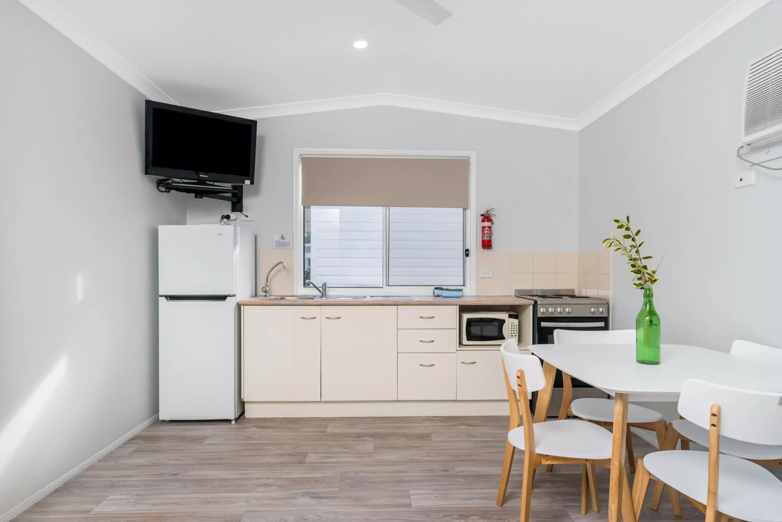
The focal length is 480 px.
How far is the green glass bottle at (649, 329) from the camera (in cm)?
208.0
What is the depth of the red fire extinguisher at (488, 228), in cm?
429.7
